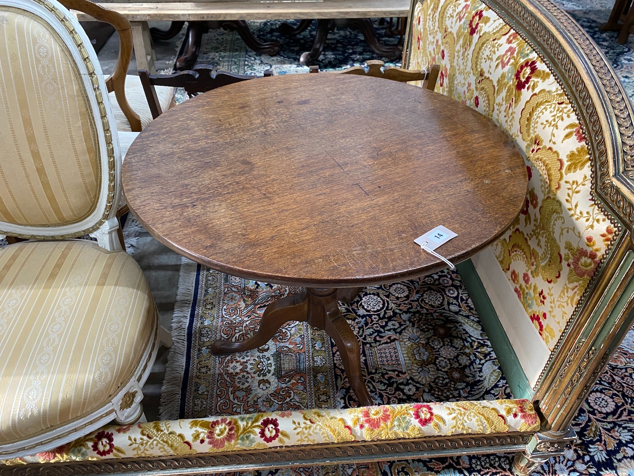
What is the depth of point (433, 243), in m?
0.751
